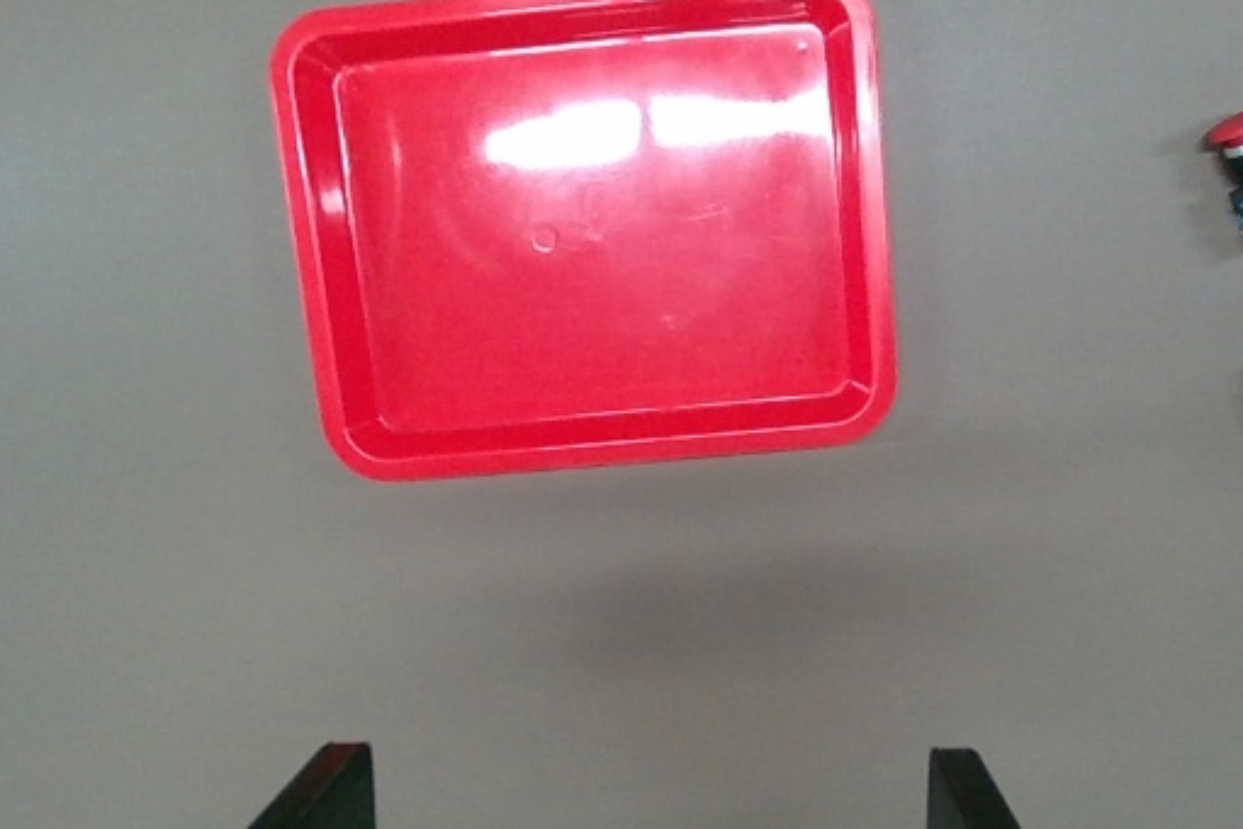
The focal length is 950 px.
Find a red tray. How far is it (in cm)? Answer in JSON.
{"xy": [589, 205], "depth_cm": 54.8}
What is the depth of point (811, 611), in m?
0.58
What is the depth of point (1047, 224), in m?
0.55
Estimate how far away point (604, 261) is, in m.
0.55
